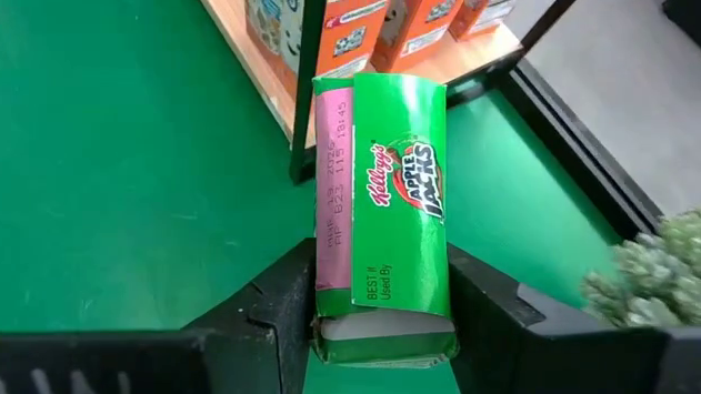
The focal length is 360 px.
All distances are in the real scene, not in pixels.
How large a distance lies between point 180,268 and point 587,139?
317 millimetres

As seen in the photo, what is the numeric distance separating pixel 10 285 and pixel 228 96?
17.1 centimetres

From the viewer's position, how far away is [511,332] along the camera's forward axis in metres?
0.06

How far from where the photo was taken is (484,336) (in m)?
0.07

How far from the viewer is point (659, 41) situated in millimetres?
1698

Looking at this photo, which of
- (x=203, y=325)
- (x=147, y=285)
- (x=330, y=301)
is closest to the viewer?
(x=203, y=325)

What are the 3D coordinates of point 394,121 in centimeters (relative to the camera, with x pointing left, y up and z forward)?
(-1.1, 1.9, 9.0)

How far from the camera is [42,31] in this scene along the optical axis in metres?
0.26

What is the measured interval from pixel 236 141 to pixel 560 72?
5.379 ft

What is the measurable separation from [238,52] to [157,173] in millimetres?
94

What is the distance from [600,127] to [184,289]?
1.66m

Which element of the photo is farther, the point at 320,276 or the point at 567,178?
the point at 567,178

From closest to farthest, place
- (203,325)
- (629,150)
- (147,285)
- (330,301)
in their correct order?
(203,325) → (330,301) → (147,285) → (629,150)

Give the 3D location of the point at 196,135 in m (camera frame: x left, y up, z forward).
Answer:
(0.106, 0.042, 0.248)

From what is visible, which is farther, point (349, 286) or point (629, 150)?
point (629, 150)

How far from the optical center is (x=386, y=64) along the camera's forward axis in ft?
0.75

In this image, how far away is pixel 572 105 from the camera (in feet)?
4.73

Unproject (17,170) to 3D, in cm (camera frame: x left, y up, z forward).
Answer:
(20.4, 1.6, 21.8)

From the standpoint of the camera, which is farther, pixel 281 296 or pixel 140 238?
pixel 140 238

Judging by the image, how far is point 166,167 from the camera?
236 mm

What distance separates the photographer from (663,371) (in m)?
0.04

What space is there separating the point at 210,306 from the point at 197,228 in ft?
0.16

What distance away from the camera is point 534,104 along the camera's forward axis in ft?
0.96
